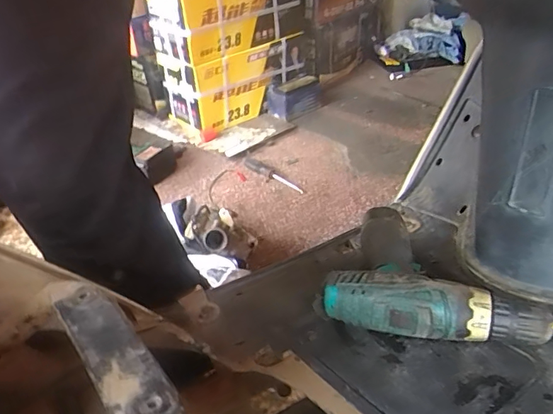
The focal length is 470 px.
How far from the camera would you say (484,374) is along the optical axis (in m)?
0.387

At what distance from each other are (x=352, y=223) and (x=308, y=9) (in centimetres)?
69.2

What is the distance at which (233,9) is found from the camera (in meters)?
1.198

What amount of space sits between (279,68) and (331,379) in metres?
1.114

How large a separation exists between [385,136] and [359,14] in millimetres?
555

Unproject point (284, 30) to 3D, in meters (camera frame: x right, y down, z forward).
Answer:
(0.022, -0.496, 1.316)

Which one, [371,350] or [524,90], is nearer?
[371,350]

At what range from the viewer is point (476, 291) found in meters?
0.399

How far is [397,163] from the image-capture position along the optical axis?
1165 mm

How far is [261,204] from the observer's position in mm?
1070

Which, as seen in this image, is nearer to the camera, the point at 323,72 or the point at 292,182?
the point at 292,182

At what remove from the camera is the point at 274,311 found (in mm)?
488

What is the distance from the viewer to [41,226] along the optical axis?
1.190ft

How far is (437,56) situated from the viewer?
1.691m

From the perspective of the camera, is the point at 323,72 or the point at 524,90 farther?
the point at 323,72

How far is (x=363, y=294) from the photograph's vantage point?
0.418m

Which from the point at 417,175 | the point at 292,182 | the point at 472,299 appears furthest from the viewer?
the point at 292,182

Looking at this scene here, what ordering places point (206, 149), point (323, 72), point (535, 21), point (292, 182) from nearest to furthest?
point (535, 21), point (292, 182), point (206, 149), point (323, 72)

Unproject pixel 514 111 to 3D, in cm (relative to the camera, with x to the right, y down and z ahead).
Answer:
(23.7, -9.5, 46.7)

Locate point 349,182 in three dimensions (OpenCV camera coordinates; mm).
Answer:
(176, -60, 1122)

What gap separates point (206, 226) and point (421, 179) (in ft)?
1.266

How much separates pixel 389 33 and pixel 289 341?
5.348 ft

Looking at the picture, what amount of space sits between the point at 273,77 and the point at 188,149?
1.116 ft
